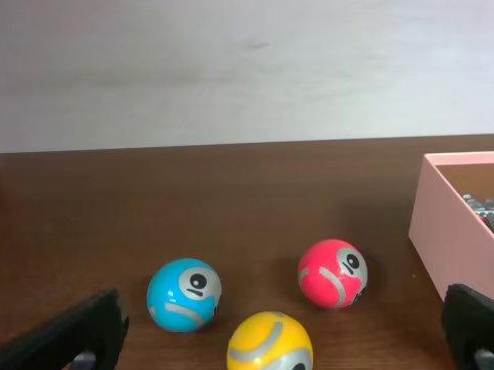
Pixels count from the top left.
Pointing the fingers straight at the yellow ball at (x=269, y=343) calls for a shift of 11 mm to the left and 109 mm down.
The along-axis distance from the fingertips to the red ball at (x=332, y=272) works out to 139 mm.
Depth-wise, along the approach, the blue ball at (x=184, y=292) lies in front of the fingers by 119 mm.
